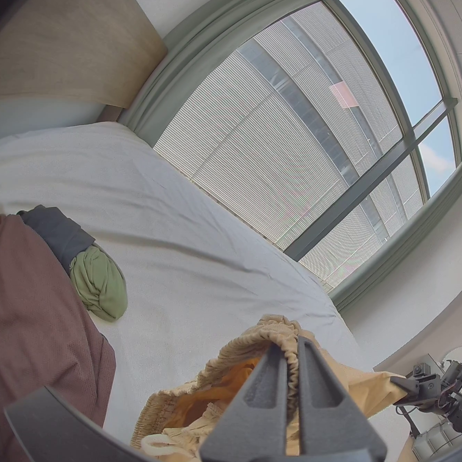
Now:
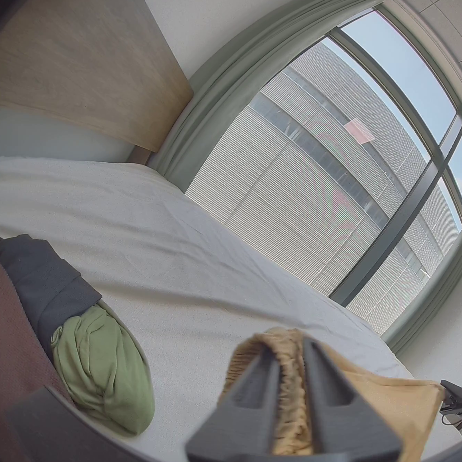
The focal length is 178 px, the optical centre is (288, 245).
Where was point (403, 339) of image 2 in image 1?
[353, 295]
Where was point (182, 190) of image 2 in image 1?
[151, 145]
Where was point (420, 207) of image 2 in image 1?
[382, 177]
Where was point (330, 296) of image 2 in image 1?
[286, 248]
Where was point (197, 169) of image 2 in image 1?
[166, 124]
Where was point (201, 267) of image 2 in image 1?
[164, 217]
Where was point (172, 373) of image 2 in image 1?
[138, 287]
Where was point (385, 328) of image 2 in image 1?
[337, 283]
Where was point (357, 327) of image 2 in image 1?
[305, 278]
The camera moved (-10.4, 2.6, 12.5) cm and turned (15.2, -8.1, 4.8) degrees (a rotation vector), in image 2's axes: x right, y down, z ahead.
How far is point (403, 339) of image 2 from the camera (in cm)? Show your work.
In image 1: (353, 295)
Lens distortion: too large to triangulate
Depth by eye: about 147.0 cm
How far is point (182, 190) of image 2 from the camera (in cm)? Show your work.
In image 1: (151, 145)
Lens distortion: too large to triangulate
Depth by eye: about 88.8 cm
